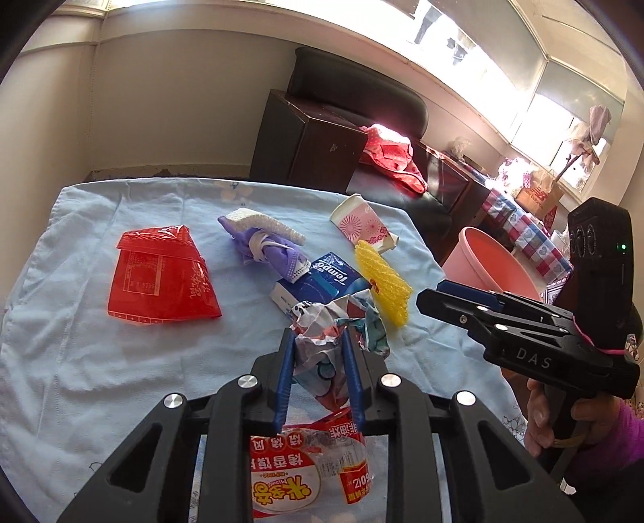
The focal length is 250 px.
Tell me the distance from the viewpoint to point column 495, row 182. Report lengths in cm. A rough figure will do. Number only. -> 145
Report the depth value at point column 356, row 241. Report lengths in cm. A rough figure will do. Number only. -> 30
Can you tell how far point column 131, row 149 is from the camera? Report lengths in cm. A rough figure will do. Number only. -> 90
Estimate depth: point column 195, row 340. Report lengths in cm. A rough figure will do. Number only. -> 16
Point column 478, row 195 vs point column 356, row 137: is the first one nearer the camera? True or false? -> false
For the log: distance between point column 478, row 195 and point column 131, row 149? Report lengths in cm. A rough figure will do. Number only. -> 173
What is the depth value of point column 216, row 91? Report lengths in cm. A rough figure will do. Number only. -> 87
